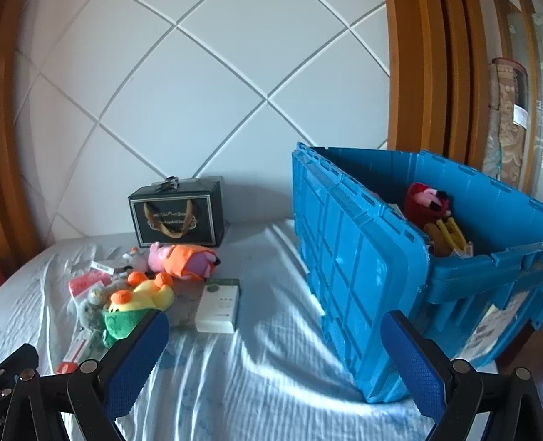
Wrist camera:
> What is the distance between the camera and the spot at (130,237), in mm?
830 millimetres
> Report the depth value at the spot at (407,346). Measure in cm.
7.7 centimetres
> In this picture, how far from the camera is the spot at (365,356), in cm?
22.6 centimetres
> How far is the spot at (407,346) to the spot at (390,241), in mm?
123 millimetres
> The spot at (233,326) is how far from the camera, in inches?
17.8 inches
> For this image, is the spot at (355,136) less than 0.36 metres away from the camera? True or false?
false
